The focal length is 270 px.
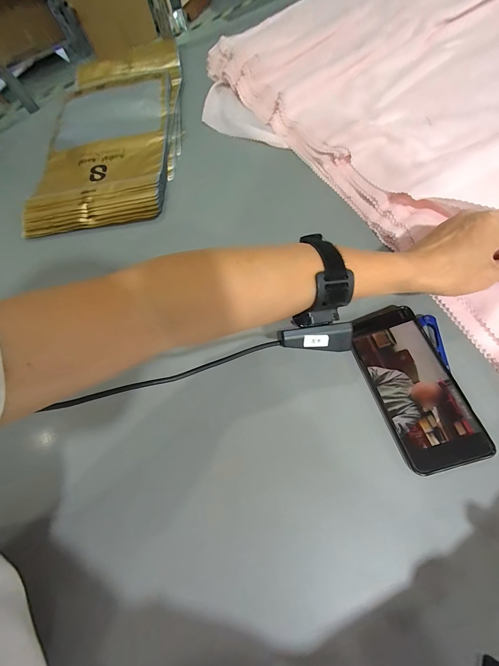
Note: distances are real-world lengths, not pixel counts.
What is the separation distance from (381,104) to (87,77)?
1.984 ft

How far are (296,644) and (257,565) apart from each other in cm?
6.0

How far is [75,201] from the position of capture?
433 mm

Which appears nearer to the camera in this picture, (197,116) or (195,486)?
(195,486)

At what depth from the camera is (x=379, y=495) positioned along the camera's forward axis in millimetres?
262

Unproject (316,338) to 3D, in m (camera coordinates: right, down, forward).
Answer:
(0.064, 0.005, 0.254)

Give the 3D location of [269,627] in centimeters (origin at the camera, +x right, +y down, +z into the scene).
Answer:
(1.7, 26.0, 23.4)

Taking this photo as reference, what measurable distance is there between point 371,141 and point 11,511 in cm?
65.8

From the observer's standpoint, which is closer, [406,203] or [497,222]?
[497,222]

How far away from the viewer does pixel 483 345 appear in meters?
0.293

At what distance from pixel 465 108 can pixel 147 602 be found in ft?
2.450

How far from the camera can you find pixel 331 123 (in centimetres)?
41.8

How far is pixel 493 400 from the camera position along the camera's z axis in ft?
0.898

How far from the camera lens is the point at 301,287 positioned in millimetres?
222

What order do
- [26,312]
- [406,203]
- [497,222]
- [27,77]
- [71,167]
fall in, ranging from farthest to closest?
[27,77]
[71,167]
[406,203]
[497,222]
[26,312]

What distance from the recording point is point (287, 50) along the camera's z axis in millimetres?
511

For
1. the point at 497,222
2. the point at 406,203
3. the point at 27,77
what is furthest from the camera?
the point at 27,77

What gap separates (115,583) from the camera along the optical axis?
0.255 m

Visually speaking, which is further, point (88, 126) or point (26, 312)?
point (88, 126)

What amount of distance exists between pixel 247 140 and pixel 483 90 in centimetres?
37.6

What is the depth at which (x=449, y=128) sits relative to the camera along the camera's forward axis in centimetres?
39.5

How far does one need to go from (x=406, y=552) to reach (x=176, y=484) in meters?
0.228

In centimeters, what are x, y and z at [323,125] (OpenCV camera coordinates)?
(11.9, -33.2, 42.5)
